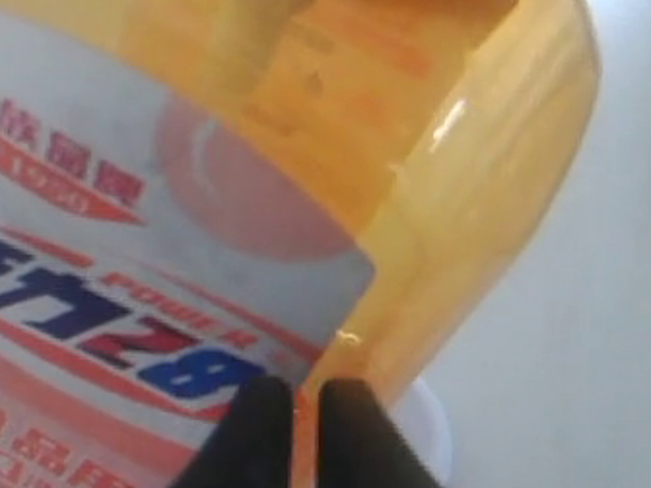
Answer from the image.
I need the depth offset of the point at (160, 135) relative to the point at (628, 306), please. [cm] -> Approximately -26.4cm.
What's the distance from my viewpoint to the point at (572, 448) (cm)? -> Approximately 32.0cm.
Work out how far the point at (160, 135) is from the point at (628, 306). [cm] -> Approximately 29.8cm.
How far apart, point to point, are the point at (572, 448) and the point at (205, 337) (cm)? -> Approximately 22.8cm.
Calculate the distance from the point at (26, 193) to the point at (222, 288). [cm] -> Approximately 2.7cm.
